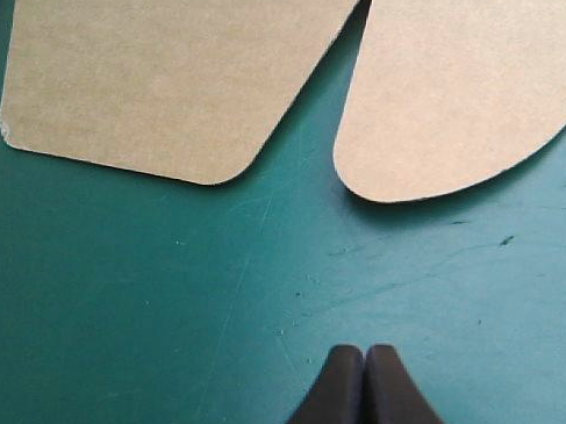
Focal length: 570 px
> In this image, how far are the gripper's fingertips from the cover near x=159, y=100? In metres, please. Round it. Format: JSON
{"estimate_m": 0.17}
